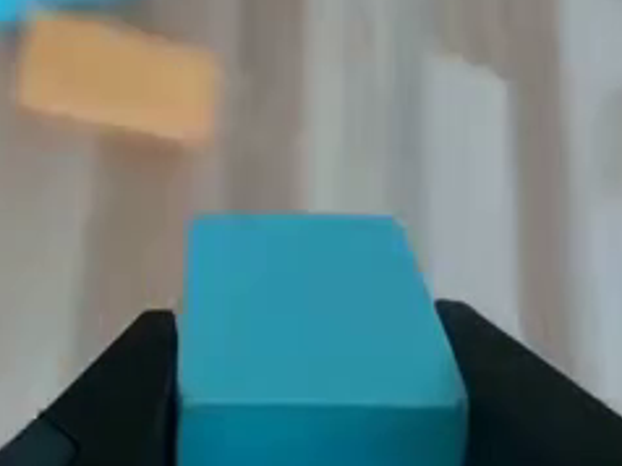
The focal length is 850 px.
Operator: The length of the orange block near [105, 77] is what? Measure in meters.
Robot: 0.068 m
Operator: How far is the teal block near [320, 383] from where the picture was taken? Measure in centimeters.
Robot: 8.4 cm
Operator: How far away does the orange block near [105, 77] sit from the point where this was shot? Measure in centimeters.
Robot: 26.8 cm
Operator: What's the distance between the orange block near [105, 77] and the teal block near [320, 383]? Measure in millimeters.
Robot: 197 mm
